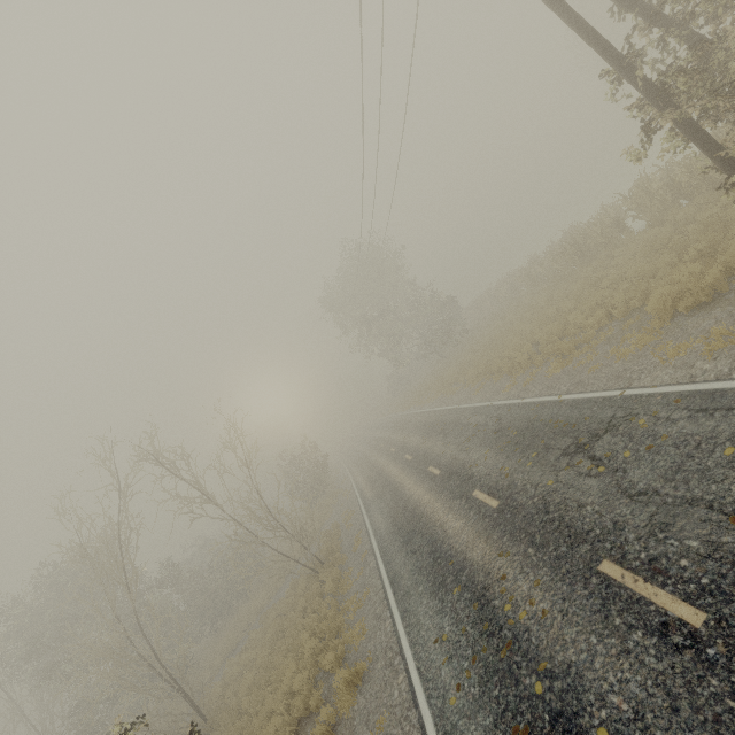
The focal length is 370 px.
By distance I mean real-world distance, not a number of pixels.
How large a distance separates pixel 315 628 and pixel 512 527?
9328mm

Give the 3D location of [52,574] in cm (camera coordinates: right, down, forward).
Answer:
(-2004, 1318, 2336)

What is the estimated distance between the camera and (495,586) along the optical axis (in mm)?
6812

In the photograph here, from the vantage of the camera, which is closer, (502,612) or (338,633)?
(502,612)

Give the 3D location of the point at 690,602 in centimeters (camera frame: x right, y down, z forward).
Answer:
(357, 259, 406)

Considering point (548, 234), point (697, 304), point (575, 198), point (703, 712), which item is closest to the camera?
point (703, 712)

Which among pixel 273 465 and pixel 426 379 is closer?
pixel 426 379

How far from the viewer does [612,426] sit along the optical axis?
7504 mm

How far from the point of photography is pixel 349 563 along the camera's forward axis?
15.5 meters

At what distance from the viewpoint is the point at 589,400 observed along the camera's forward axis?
29.7ft

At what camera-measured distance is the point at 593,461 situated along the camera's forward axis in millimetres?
7156

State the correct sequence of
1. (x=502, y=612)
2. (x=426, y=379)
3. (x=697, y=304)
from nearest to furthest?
1. (x=502, y=612)
2. (x=697, y=304)
3. (x=426, y=379)

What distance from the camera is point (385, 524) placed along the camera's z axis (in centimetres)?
1473

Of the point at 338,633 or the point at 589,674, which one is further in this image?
the point at 338,633

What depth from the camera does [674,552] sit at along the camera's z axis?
4.59 metres

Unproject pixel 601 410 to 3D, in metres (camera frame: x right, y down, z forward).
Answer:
(5.28, 0.97, 8.30)

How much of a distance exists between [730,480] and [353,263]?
3044cm

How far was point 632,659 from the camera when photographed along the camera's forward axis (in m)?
4.12

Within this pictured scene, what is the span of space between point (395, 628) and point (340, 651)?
242 centimetres

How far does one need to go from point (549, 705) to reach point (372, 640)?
6.17m

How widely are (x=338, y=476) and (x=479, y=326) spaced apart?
2167 centimetres
